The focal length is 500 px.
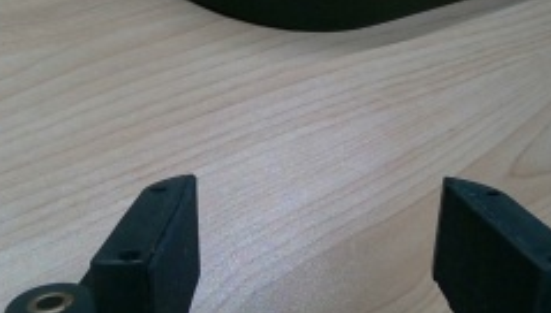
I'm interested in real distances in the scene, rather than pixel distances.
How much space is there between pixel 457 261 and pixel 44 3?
0.605 ft

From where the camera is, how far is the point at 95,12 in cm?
20.2

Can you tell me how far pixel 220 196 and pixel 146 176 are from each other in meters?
0.024

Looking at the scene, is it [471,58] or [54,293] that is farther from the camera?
[471,58]

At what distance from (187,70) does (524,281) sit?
0.145 metres

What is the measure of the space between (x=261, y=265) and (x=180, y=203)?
57 millimetres

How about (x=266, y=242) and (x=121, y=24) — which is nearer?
(x=266, y=242)

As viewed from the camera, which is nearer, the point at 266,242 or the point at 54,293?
the point at 54,293

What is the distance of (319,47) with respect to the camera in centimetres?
21.3

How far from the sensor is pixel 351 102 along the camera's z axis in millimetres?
193

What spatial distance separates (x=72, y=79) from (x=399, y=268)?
0.415 ft

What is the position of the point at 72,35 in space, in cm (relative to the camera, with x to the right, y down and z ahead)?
(-7.7, -4.6, 19.1)

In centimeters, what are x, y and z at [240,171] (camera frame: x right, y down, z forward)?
(-1.1, 0.5, 16.1)

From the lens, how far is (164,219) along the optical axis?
8.1 cm

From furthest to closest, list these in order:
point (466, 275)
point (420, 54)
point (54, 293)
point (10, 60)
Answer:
point (420, 54) > point (10, 60) > point (466, 275) > point (54, 293)

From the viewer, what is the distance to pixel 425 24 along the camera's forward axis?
240 mm

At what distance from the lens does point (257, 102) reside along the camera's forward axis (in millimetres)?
184

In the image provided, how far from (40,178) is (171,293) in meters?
0.087

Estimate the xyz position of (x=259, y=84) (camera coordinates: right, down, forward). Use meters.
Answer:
(-0.006, -0.027, 0.191)

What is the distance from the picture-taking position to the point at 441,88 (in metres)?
0.209

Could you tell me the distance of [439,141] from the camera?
0.615 ft

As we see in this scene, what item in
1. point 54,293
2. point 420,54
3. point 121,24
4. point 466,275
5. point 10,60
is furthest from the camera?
point 420,54

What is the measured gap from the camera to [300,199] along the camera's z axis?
15.8 centimetres
